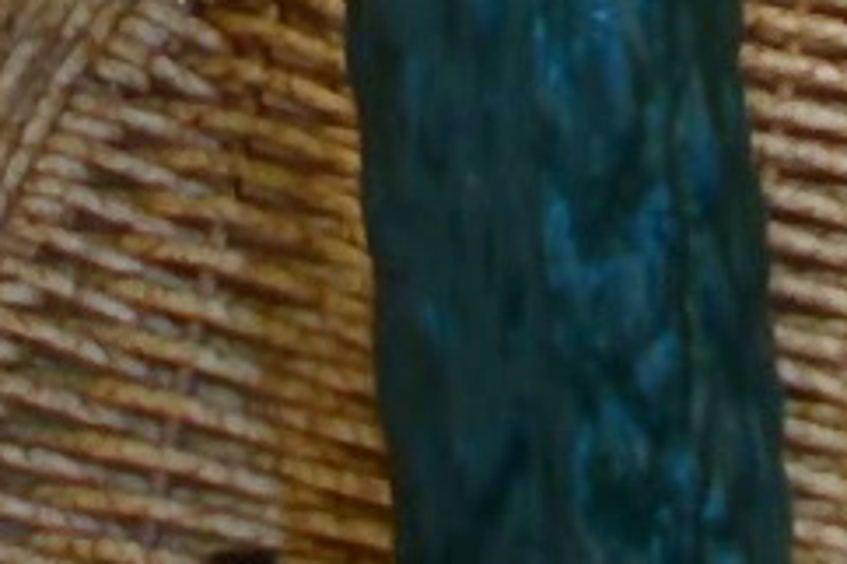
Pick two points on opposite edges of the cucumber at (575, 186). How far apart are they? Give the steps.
Physical size: about 3.3 cm
Opposite edges: (364, 209), (754, 167)
Size in the image = sqrt((754 - 364)^2 + (209 - 167)^2) = 392 px
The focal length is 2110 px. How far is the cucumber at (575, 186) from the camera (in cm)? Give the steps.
Depth = focal length * physical size / size in the image = 2110 * 3.3 / 392 = 17.8 cm
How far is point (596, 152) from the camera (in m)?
0.172
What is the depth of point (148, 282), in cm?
23.7
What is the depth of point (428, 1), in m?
0.178
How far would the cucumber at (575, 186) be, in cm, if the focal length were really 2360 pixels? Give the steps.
Depth = focal length * physical size / size in the image = 2360 * 3.3 / 392 = 19.9 cm
